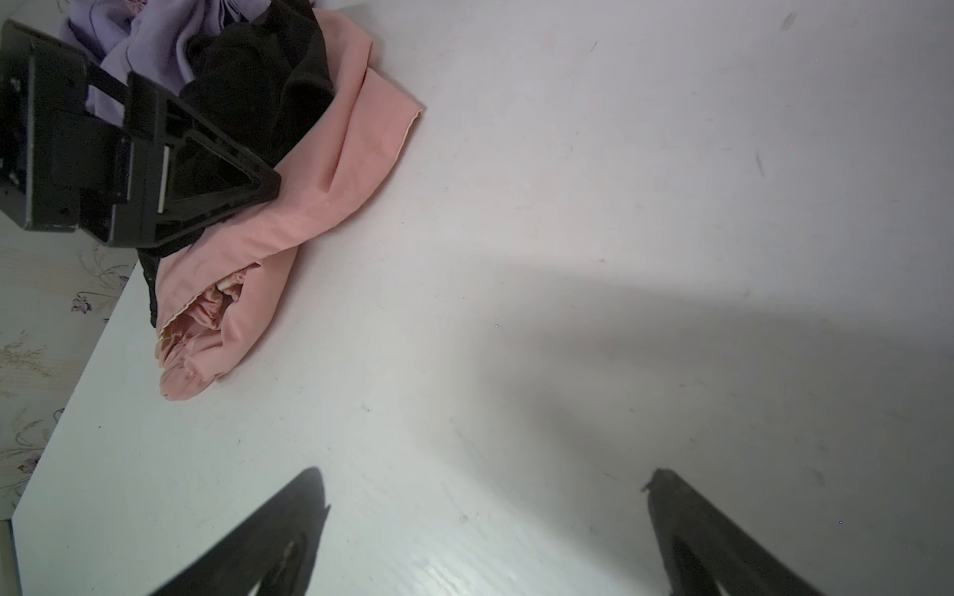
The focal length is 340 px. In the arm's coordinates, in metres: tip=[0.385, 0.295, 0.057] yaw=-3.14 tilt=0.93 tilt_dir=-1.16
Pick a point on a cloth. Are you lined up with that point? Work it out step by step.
Cloth: at (220, 284)
Where the gripper would land if lowered straight down: (537, 468)
Offset right in the picture ≈ -0.203 m
Offset up in the picture ≈ 0.100 m
Picture right, in the arm's axes = (cos(yaw), sin(yaw)) = (cos(-3.14), sin(-3.14)) = (-1.000, -0.002)
Picture up, in the arm's axes = (-sin(yaw), cos(yaw)) = (0.002, -1.000)
Move = offset right × picture right + offset up × picture up = -0.203 × (-1.000, -0.002) + 0.100 × (0.002, -1.000) = (0.203, -0.100) m
Goal = tip + move = (0.385, 0.295) + (0.203, -0.100) = (0.588, 0.195) m
Length of the move = √(0.203² + (-0.100)²) = 0.226 m
Lined up (within 0.02 m)? 0.226 ≥ 0.02, so no
